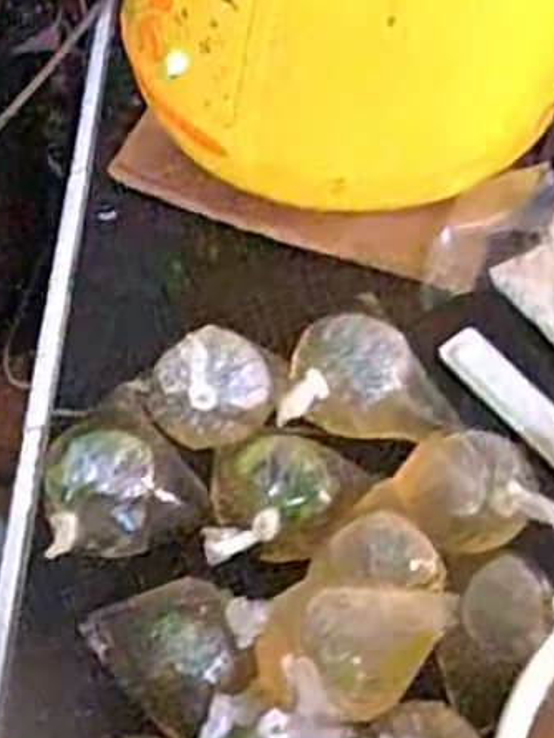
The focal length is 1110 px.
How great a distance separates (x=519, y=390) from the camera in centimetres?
67.6

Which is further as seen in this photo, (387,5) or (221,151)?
(221,151)

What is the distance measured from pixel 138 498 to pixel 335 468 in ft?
0.361

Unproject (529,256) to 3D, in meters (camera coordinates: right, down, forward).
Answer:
(0.152, -0.068, 0.698)

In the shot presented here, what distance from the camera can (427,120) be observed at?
0.649 metres

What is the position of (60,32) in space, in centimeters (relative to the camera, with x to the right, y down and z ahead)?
(-16.0, -24.9, 81.3)

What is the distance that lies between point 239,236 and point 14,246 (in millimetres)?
249

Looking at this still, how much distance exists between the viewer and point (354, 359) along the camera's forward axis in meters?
0.637

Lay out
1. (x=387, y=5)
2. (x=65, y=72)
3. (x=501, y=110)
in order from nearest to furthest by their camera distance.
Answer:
(x=387, y=5), (x=501, y=110), (x=65, y=72)

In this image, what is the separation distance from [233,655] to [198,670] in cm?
1.8

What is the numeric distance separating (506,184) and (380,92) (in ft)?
0.388

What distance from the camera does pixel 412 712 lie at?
0.524 metres

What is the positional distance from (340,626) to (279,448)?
0.118 m

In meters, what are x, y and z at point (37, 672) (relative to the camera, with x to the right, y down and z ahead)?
(-0.131, 0.167, 0.599)

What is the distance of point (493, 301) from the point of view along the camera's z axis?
69.3 cm

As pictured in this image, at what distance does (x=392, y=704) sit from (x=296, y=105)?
33.2 centimetres

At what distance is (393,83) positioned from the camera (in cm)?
62.6

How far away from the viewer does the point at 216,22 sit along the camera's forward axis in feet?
2.024

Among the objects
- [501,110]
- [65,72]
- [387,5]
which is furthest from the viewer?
[65,72]

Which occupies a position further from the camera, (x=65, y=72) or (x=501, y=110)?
(x=65, y=72)

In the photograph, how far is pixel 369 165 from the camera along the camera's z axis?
2.211ft

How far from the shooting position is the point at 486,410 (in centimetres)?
68.0
